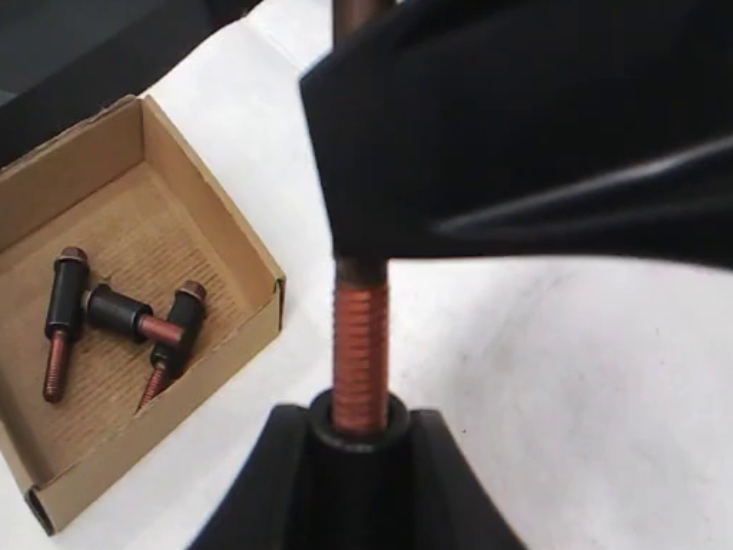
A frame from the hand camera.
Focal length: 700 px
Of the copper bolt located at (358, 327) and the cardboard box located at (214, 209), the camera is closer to the copper bolt.
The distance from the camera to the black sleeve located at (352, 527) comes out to 10 centimetres.
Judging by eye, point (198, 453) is 33 centimetres from the camera.
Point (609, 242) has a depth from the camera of 9 centimetres.
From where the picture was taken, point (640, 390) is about 37 centimetres away.
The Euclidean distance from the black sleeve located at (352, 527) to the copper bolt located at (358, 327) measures 3 centimetres.
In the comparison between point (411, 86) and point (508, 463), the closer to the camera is point (411, 86).
